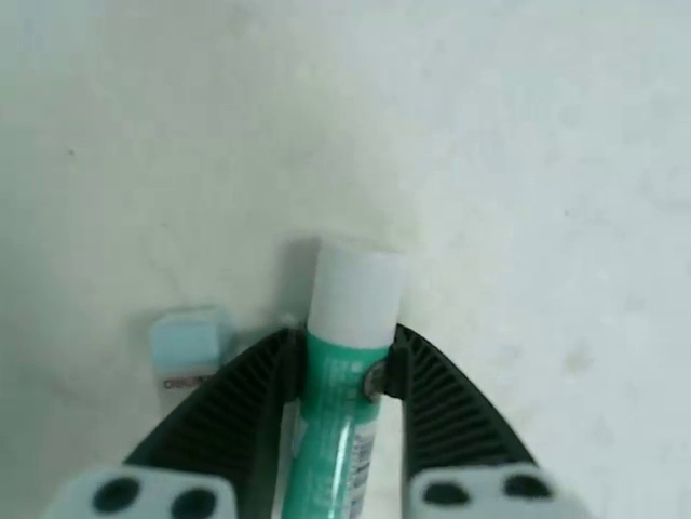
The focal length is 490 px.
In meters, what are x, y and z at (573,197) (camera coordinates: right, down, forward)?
(0.062, -0.018, 0.139)

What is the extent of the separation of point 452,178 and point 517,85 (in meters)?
0.030

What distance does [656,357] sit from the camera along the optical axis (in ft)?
0.485

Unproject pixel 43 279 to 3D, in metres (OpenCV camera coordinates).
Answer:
(-0.087, 0.005, 0.136)

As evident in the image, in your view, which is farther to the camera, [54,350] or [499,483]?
[54,350]

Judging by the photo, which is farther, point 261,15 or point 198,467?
point 261,15

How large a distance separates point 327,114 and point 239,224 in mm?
39

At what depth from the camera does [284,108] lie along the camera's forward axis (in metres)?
0.132

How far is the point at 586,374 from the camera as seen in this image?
148 mm

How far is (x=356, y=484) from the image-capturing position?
12.3 cm

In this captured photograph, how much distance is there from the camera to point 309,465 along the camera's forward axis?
122 millimetres

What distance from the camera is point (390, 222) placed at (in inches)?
5.44

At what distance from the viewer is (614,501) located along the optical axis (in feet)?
0.508

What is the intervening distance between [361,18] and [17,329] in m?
0.128

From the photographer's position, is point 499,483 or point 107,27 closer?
point 499,483

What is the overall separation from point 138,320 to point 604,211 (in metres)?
0.137

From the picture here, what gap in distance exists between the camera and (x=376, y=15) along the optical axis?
0.423 feet
